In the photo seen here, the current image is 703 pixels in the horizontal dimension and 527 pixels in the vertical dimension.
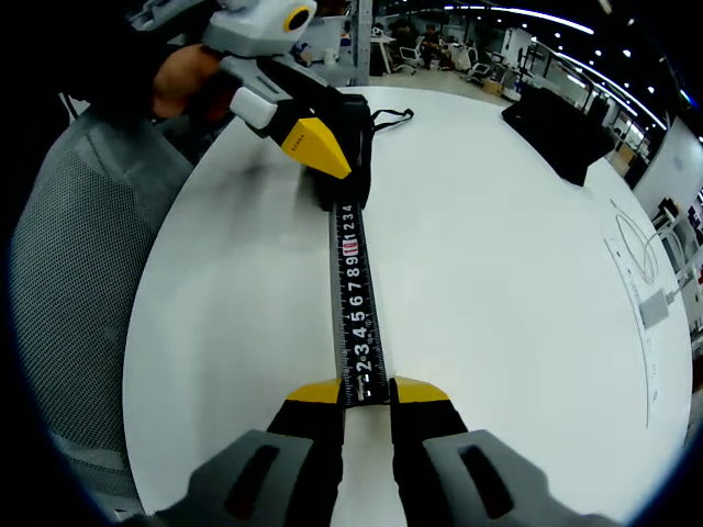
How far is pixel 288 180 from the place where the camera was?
0.711ft

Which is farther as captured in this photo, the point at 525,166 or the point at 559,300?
the point at 525,166

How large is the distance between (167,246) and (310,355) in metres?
0.188

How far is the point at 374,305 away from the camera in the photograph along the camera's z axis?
0.448 ft

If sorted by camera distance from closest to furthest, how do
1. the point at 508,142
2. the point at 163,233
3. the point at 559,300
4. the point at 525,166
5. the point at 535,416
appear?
the point at 535,416
the point at 559,300
the point at 163,233
the point at 525,166
the point at 508,142

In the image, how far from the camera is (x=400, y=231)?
0.183 m

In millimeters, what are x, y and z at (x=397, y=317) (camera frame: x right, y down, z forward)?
(24, 31, 148)

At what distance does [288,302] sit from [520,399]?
0.178 m

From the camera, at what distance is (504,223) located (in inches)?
7.61

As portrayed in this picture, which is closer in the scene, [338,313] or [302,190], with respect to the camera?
[338,313]

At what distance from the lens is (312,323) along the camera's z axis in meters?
0.145

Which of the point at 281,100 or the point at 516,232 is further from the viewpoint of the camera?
the point at 516,232

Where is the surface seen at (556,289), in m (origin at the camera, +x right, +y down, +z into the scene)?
(0.180, 0.018, 0.158)

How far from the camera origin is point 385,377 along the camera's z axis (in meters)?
0.113

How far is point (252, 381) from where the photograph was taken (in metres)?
0.123

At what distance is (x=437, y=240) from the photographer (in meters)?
0.180

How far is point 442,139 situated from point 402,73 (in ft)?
14.600

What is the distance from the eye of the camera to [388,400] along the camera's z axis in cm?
10.8

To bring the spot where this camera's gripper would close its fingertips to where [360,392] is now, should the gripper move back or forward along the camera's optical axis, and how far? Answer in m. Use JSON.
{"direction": "back", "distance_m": 0.019}

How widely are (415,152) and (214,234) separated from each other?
0.236 meters

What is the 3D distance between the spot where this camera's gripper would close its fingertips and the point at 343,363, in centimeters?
2.1

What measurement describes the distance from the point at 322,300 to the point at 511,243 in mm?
172

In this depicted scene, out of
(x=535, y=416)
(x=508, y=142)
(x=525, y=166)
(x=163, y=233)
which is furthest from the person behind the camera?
(x=508, y=142)

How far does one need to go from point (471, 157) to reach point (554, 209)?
12.9 cm

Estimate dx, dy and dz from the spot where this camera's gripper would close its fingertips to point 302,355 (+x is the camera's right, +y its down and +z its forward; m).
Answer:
(-0.040, -0.009, 0.009)

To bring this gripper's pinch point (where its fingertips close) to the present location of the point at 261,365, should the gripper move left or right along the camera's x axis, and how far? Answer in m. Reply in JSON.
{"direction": "left", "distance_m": 0.066}

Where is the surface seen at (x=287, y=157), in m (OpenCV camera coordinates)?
(-0.085, -0.131, 0.240)
